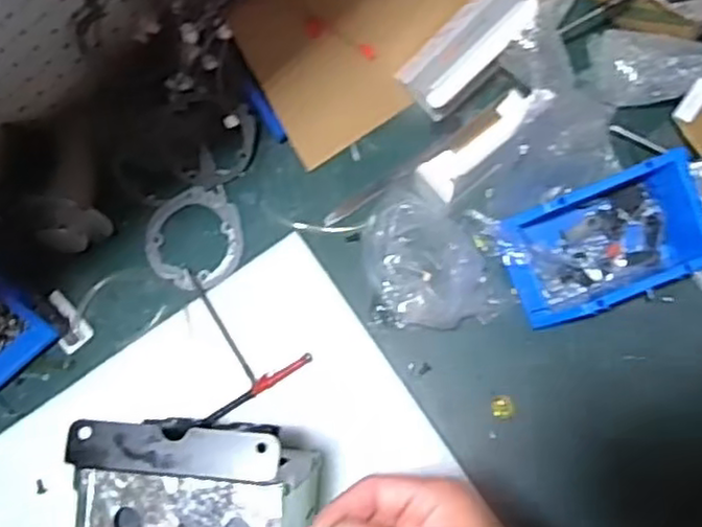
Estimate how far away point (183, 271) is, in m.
0.770
